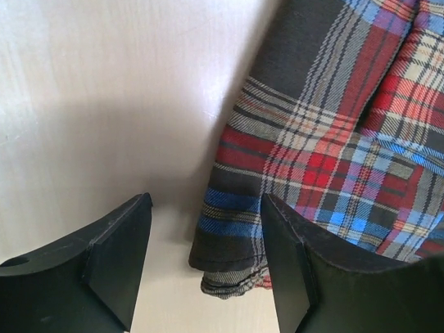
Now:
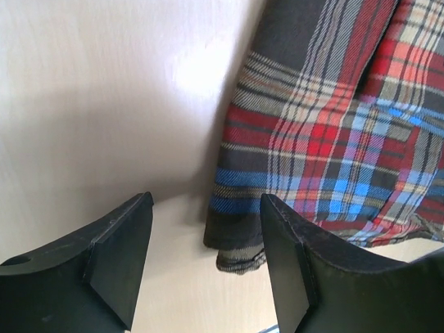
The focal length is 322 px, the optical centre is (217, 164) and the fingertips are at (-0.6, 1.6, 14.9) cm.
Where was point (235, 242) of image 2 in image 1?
[221, 265]
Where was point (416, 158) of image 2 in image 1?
[418, 198]
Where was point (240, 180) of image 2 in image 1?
[230, 202]
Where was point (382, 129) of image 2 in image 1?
[383, 165]
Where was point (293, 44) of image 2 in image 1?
[292, 72]
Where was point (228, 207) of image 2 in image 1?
[215, 227]
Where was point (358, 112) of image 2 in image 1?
[359, 145]
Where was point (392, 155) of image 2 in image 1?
[392, 192]
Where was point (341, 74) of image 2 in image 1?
[341, 106]
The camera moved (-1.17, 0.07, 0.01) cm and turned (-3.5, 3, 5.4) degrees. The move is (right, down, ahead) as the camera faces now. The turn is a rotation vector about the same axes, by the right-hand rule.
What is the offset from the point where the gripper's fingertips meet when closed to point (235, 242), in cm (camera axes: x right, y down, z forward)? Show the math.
Same point in image 1: (221, 265)
Lens distortion: small
Without the rotation = (221, 265) rotated by (3.5, -3, -5.4) degrees = (213, 244)
Shift in x = 213 - 235 = -22 px
Pixels from centre = 213 - 217 = -4 px
Depth = (focal length * move right - pixels from centre * move ahead) / shift = (322 * (-1.17) - (-4) * 0.01) / (-22) = (-376.74 - (-0.04)) / (-22) = -376.7 / (-22) = 17.1 cm
Right of the camera = (x - centre x) * depth / focal length = (235 - 217) * 17.1 / 322 = 1.0 cm
Down from the camera = (y - centre y) * depth / focal length = (242 - 164) * 17.1 / 322 = 4.1 cm
Offset = (right, down, depth) - fingertips = (1.0, 4.1, 17.1) - (-0.6, 1.6, 14.9) = (1.6, 2.5, 2.2) cm
Between the fingers? no
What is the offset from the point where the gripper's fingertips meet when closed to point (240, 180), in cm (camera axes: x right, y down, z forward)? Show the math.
Same point in image 1: (230, 202)
Lens distortion: small
Without the rotation = (230, 202) rotated by (3.5, -3, -5.4) degrees = (216, 182)
Shift in x = 216 - 240 = -24 px
Pixels from centre = 216 - 217 = -1 px
Depth = (focal length * move right - pixels from centre * move ahead) / shift = (322 * (-1.17) - (-1) * 0.01) / (-24) = (-376.74 - (-0.01)) / (-24) = -376.73 / (-24) = 15.7 cm
Right of the camera = (x - centre x) * depth / focal length = (240 - 217) * 15.7 / 322 = 1.1 cm
Down from the camera = (y - centre y) * depth / focal length = (180 - 164) * 15.7 / 322 = 0.8 cm
Offset = (right, down, depth) - fingertips = (1.1, 0.8, 15.7) - (-0.6, 1.6, 14.9) = (1.7, -0.8, 0.8) cm
Between the fingers? maybe
